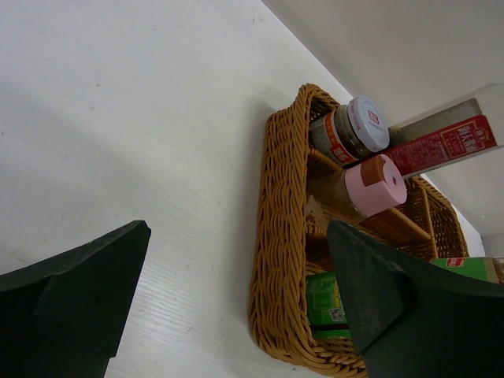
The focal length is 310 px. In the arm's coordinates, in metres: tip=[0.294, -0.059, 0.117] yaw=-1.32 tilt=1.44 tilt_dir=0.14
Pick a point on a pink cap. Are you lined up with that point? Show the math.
Pink cap: at (375, 184)
Going straight down, the gripper lands at: (146, 271)
Error right in the image ≈ 0.135 m
Error up in the image ≈ 0.073 m
Image right, in the arm's axes = (cos(yaw), sin(yaw)) = (cos(-1.32), sin(-1.32)) = (0.248, -0.969)
Image up, in the arm's axes = (-sin(yaw), cos(yaw)) = (0.969, 0.248)
Move = error right × image right + error up × image up = 0.135 × (0.248, -0.969) + 0.073 × (0.969, 0.248) = (0.104, -0.113) m
New position = tip + move = (0.294, -0.059) + (0.104, -0.113) = (0.398, -0.172) m
Distance to move = √(0.104² + (-0.113)²) = 0.154 m
Lined up (within 0.02 m)? 0.154 ≥ 0.02, so no
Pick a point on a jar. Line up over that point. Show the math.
Jar: at (359, 192)
Going straight down, the gripper lands at: (146, 271)
Error right in the image ≈ 0.135 m
Error up in the image ≈ 0.072 m
Image right, in the arm's axes = (cos(yaw), sin(yaw)) = (cos(-1.32), sin(-1.32)) = (0.248, -0.969)
Image up, in the arm's axes = (-sin(yaw), cos(yaw)) = (0.969, 0.248)
Move = error right × image right + error up × image up = 0.135 × (0.248, -0.969) + 0.072 × (0.969, 0.248) = (0.103, -0.113) m
New position = tip + move = (0.294, -0.059) + (0.103, -0.113) = (0.397, -0.172) m
Distance to move = √(0.103² + (-0.113)²) = 0.153 m
Lined up before moving (within 0.02 m)? 0.153 ≥ 0.02, so no
